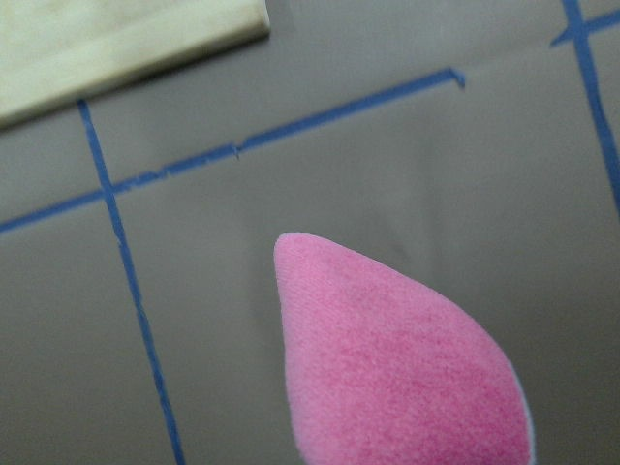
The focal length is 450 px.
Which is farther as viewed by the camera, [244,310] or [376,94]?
[244,310]

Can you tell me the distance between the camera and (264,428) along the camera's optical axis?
41.9cm

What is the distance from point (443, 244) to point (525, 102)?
131 mm

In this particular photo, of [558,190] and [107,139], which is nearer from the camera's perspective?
[558,190]

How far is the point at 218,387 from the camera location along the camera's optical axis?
1.410 ft

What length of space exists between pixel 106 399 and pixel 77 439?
5.9cm

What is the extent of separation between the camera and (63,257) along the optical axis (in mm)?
466

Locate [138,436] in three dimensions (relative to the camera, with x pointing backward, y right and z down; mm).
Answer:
(-451, -175, 207)

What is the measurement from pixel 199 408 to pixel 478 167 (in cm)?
34.0

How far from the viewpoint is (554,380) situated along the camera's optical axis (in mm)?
359

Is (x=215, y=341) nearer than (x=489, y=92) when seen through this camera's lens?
No

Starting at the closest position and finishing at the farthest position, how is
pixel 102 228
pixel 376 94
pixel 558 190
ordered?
pixel 558 190 → pixel 376 94 → pixel 102 228

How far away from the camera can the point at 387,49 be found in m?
0.385

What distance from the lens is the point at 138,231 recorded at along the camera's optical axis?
445 mm

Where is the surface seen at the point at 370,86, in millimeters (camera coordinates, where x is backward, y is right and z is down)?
(-389, 51, -125)

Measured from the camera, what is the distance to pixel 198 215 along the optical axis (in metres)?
0.430

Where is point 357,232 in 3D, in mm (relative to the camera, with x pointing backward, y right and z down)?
(-395, 41, 2)

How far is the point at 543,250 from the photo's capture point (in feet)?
1.178

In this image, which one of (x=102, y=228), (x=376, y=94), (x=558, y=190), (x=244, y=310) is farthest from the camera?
(x=102, y=228)

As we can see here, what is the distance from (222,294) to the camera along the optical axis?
1.402 ft

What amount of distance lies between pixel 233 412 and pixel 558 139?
0.371 m

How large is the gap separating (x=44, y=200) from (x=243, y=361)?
0.886 ft
